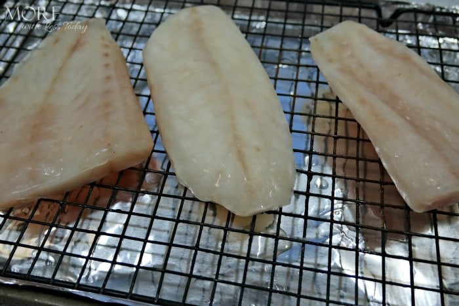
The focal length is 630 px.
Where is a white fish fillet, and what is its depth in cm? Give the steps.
Pixel: (219, 112)
Edge pixels: (176, 14), (261, 210)
Size in the image = sqrt((261 - 176)**2 + (210 - 14)**2) = 214 px
True size ~ 12.5 cm
Depth = focal length * true size / size in the image = 630 * 12.5 / 214 = 36.8 cm
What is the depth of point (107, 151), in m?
0.35
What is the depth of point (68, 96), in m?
0.38
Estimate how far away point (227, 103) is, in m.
0.36
